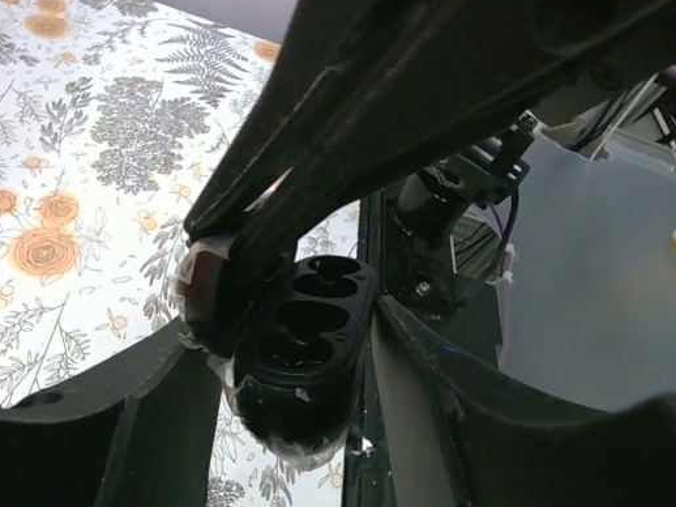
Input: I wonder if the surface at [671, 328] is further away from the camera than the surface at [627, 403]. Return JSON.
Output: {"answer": true}
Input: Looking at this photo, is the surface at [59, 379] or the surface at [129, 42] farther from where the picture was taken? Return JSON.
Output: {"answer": "surface at [129, 42]"}
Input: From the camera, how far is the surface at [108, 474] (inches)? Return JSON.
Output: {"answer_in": 2.4}
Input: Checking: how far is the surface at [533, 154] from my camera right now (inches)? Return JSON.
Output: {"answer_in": 26.1}
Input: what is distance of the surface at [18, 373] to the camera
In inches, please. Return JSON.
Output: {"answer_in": 11.8}
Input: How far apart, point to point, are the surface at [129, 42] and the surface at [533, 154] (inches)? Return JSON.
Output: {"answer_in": 19.6}
